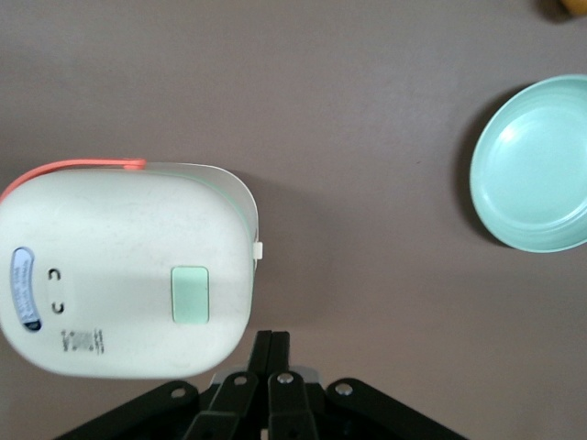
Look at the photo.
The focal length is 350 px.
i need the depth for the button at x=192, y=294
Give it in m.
0.243 meters
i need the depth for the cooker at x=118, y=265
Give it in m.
0.234 meters
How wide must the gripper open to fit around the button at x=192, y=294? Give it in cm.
2.5 centimeters
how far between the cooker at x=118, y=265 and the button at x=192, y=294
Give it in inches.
2.0 inches
